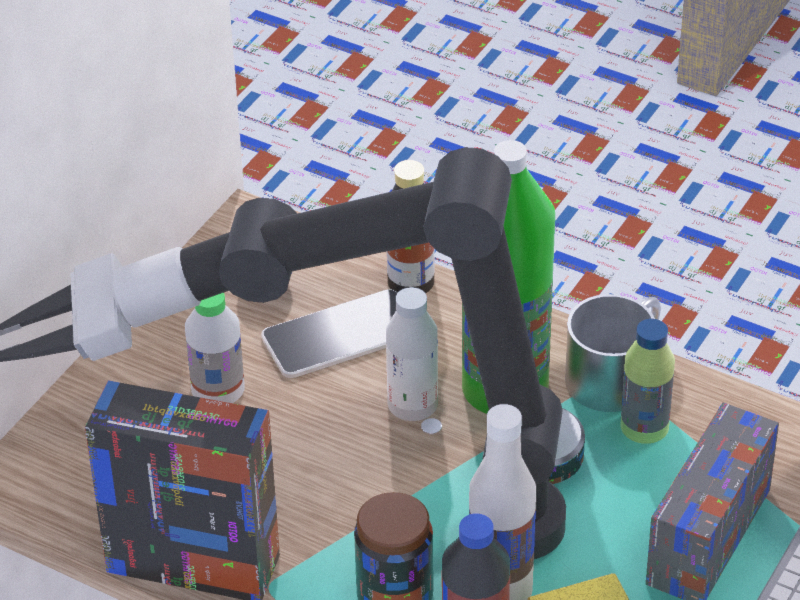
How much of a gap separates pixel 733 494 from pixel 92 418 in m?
0.59

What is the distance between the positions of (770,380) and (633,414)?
1.42 metres

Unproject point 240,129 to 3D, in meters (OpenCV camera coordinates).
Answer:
(-0.276, -0.295, 4.229)

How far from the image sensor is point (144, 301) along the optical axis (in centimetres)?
221.9

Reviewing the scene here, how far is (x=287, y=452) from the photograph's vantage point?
2411 millimetres

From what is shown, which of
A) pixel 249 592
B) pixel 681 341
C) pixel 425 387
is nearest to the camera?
pixel 249 592

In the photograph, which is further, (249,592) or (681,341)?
(681,341)

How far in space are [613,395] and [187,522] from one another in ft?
1.54

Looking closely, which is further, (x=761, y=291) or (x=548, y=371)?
(x=761, y=291)

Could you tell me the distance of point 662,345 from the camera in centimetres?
233.5

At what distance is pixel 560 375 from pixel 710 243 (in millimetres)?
1566

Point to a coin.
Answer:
[431,426]

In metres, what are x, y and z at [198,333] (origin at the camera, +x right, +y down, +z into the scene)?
(-0.198, 0.033, 2.397)

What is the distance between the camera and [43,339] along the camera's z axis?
2248mm

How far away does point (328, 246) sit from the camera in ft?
7.02

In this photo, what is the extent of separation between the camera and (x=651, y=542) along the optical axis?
2238 millimetres

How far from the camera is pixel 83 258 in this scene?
2.45 meters

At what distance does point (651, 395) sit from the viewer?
7.757ft
